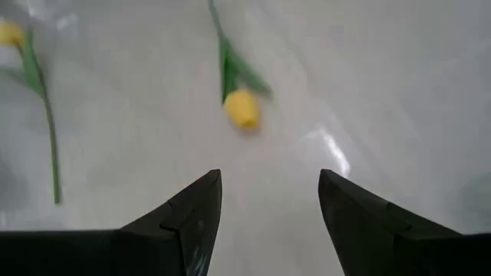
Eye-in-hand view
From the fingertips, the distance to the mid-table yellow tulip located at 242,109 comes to 17.0 cm.
